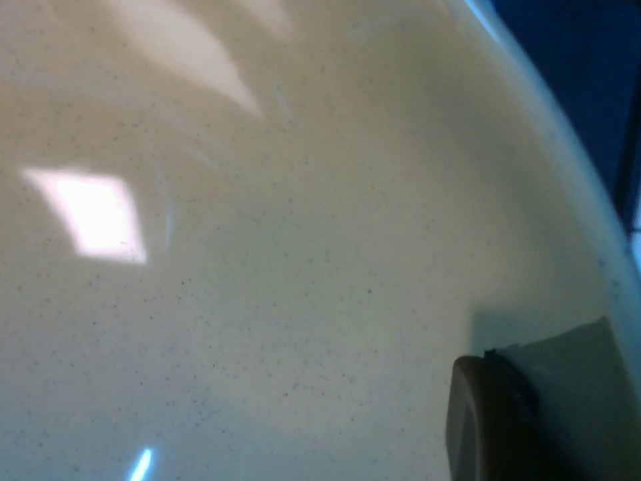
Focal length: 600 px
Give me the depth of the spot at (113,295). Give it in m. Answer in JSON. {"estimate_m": 0.166}
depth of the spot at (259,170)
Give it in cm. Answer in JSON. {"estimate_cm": 13.8}
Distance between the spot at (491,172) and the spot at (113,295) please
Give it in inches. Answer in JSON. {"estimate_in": 4.5}
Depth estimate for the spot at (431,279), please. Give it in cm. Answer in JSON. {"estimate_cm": 12.0}
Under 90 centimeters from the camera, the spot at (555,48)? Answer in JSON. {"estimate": true}
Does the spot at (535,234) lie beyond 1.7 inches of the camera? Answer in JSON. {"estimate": true}
